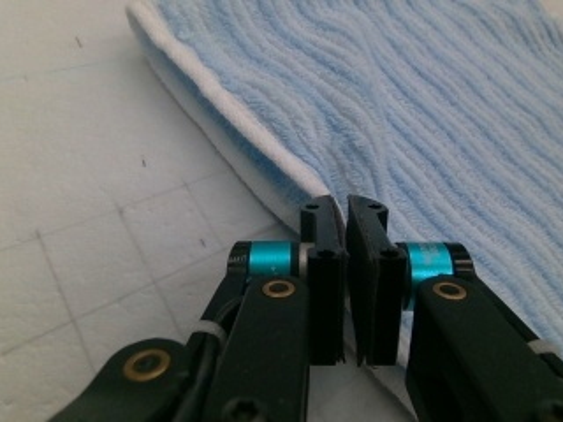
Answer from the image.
Is the point at column 4, row 276 less than 0.2m away from where the picture was taken? (yes/no)
=> Yes
Is the point at column 196, row 359 less than 0.1m away from where the picture was taken? (yes/no)
=> Yes
Is the point at column 497, row 189 less than 0.07m away from where the picture was taken? (yes/no)
=> No
Is the point at column 451, row 280 less than 0.2m away from where the picture was taken? (yes/no)
=> Yes
Is the point at column 342, row 385 less than 0.2m away from where the picture was taken? (yes/no)
=> Yes
Is the point at column 504, row 129 less than 0.23m away from where the picture was taken? (yes/no)
=> Yes
Let me know the depth of the point at column 326, row 181. A rough figure will do.
=> 0.11m
